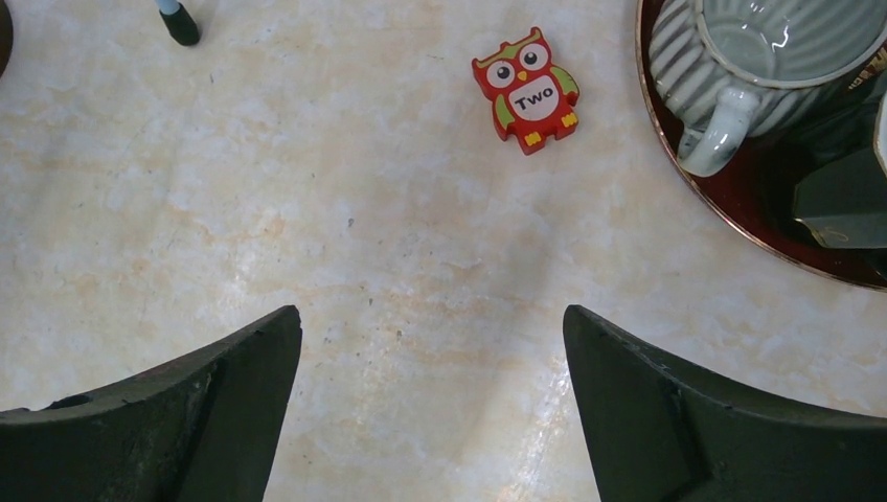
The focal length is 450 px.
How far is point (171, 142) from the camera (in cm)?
34.0
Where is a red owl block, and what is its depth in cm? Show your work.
Position in the image: (526, 91)
Endpoints: (503, 43), (550, 135)
Apparent span = √((550 − 503)² + (135 − 43)²) = 103 px
Real span ≈ 6.7 cm
Depth = focal length × real span / apparent span = 450 × 6.7 / 103 = 29.3 cm
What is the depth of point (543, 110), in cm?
28.3
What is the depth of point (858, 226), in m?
0.194
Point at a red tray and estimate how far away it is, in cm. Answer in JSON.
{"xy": [712, 209], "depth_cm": 26.0}
